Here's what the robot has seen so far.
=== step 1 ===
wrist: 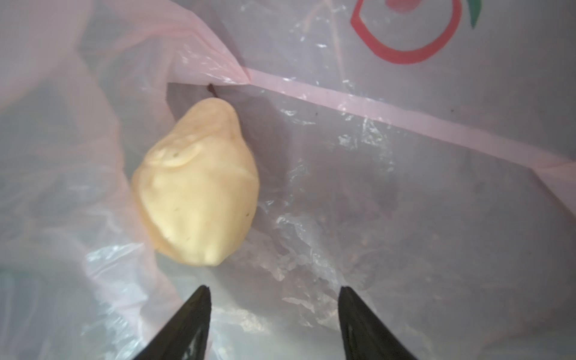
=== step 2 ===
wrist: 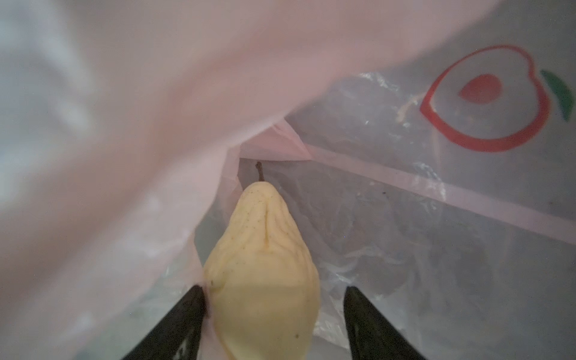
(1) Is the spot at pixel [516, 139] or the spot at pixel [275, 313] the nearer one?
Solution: The spot at pixel [275, 313]
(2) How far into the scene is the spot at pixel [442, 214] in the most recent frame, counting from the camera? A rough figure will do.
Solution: About 11 centimetres
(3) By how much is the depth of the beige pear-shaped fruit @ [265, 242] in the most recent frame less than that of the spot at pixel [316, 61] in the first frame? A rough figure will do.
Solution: 4 centimetres
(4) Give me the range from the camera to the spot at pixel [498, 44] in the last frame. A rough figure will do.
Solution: About 11 centimetres
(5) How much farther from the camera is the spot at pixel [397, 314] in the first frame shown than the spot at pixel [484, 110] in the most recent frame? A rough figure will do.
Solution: 2 centimetres
